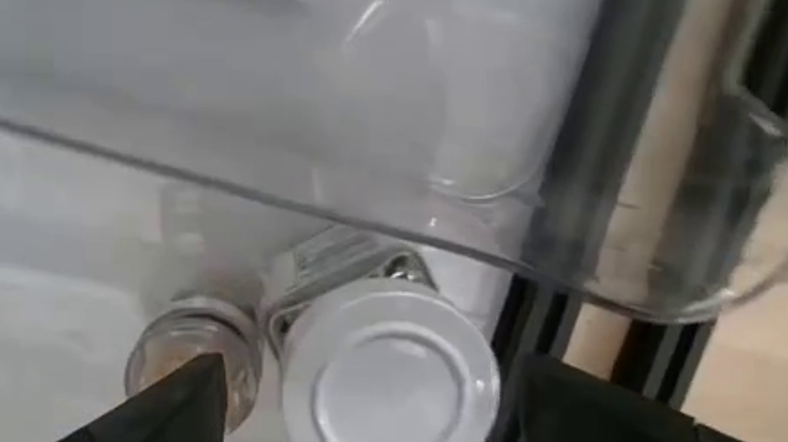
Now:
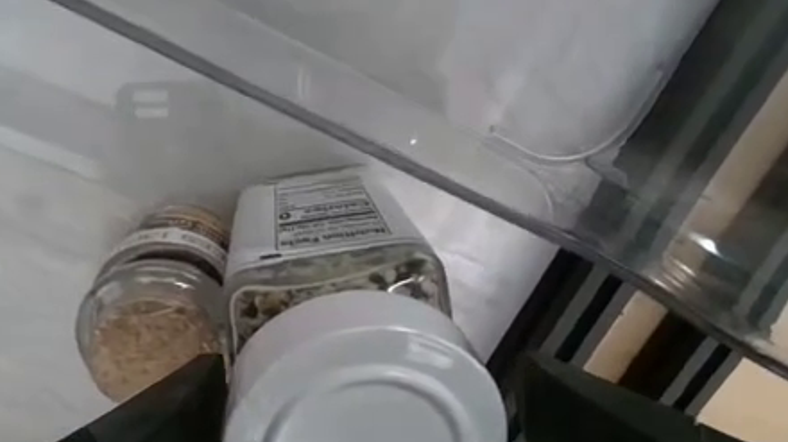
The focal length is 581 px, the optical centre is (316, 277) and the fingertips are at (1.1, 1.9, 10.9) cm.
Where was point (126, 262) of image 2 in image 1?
[160, 326]
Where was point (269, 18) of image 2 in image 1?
[248, 136]
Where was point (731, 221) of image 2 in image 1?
[654, 224]
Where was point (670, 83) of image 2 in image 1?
[564, 127]
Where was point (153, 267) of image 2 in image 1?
[183, 324]
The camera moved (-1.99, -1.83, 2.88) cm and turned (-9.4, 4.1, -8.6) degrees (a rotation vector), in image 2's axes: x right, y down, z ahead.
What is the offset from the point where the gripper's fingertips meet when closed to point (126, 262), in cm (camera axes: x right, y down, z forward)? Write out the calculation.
In image 1: (160, 326)
Lens distortion: small
With the camera's turn undone = (160, 326) rotated by (9.4, -4.1, 8.6) degrees = (115, 203)
Shift in y = 203 - 262 = -59 px
Pixels from centre = 203 - 277 = -74 px
Depth = (focal length × move down - pixels from centre × move ahead) / shift = (581 × (-1.83) - (-74) × 2.88) / (-59) = (-1063.23 - (-213.12)) / (-59) = -850.11 / (-59) = 14.4 cm
Right of the camera = (x - centre x) × depth / focal length = (126 - 316) × 14.4 / 581 = -4.7 cm
Down from the camera = (y - centre y) × depth / focal length = (262 - 277) × 14.4 / 581 = -0.4 cm
Offset = (right, down, depth) - fingertips = (-4.7, -0.4, 14.4) - (1.1, 1.9, 10.9) = (-5.8, -2.3, 3.5) cm
Would closing now pinch that exact spot? no
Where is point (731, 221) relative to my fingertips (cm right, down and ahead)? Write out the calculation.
In image 1: (654, 224)
Lens distortion: small
With the camera's turn undone = (654, 224) rotated by (9.4, -4.1, 8.6) degrees = (618, 178)
Shift in x = 618 - 731 = -113 px
Pixels from centre = 618 - 316 = 302 px
Depth = (focal length × move right - pixels from centre × move ahead) / shift = (581 × (-1.99) - 302 × 2.88) / (-113) = (-1156.19 - 869.76) / (-113) = -2025.95 / (-113) = 17.9 cm
Right of the camera ≈ 12.9 cm
Down from the camera ≈ -1.8 cm
Offset = (right, down, depth) - fingertips = (12.9, -1.8, 17.9) - (1.1, 1.9, 10.9) = (11.8, -3.7, 7.0) cm
Would closing now pinch that exact spot? no
